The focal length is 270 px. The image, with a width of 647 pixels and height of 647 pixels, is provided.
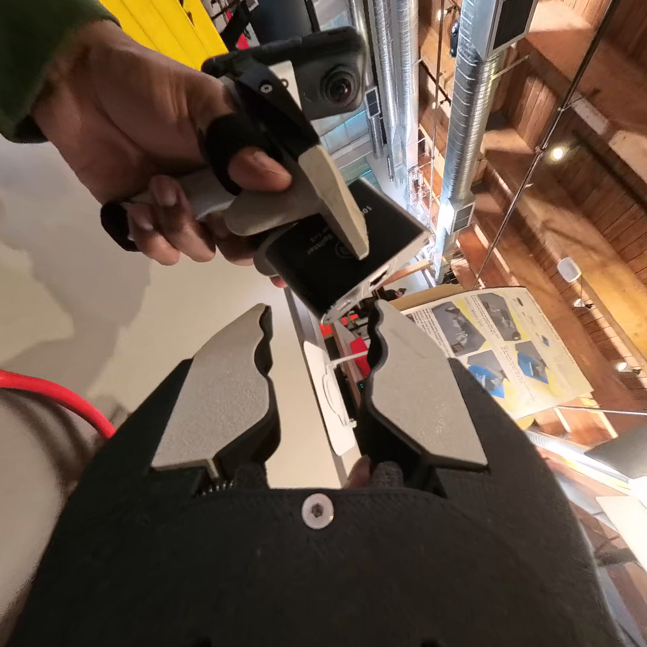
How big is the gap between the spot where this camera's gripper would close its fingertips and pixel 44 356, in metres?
0.152

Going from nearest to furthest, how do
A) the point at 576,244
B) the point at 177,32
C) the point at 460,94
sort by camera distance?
the point at 177,32, the point at 460,94, the point at 576,244

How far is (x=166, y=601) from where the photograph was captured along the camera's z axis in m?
0.040

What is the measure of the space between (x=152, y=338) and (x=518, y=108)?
186.37 inches

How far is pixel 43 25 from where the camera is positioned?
4.70 inches

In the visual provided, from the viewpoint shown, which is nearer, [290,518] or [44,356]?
[290,518]

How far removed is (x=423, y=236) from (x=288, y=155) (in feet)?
0.256

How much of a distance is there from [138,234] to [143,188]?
0.029 metres

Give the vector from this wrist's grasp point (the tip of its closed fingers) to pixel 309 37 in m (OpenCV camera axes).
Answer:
(-0.008, -0.177, 0.032)

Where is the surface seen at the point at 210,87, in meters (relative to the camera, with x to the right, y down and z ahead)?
(-0.055, -0.115, 0.132)

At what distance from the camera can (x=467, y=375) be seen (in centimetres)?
8.5

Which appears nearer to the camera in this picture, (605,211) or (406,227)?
(406,227)

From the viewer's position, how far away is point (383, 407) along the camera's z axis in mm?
74

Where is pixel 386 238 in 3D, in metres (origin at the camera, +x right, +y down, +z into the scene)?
(0.032, -0.043, 0.139)

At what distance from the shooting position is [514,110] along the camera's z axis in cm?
336.2

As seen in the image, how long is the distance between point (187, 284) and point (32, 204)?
0.411 feet

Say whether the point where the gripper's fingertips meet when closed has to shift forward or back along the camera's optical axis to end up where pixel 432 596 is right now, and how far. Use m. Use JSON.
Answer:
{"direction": "back", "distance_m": 0.104}

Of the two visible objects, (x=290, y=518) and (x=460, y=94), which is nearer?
(x=290, y=518)

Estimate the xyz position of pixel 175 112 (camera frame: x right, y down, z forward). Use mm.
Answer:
(-73, -104, 134)

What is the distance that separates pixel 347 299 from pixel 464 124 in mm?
3846

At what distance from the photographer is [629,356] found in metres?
3.177

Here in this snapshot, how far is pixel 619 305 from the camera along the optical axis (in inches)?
106.44

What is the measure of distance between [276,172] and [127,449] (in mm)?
121

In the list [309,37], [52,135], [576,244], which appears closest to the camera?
[52,135]

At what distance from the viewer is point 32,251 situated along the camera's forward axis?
16.2 centimetres

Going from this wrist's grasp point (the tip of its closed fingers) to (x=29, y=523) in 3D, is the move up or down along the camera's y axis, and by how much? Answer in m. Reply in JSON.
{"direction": "down", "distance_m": 0.095}

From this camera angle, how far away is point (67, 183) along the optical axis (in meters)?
0.201
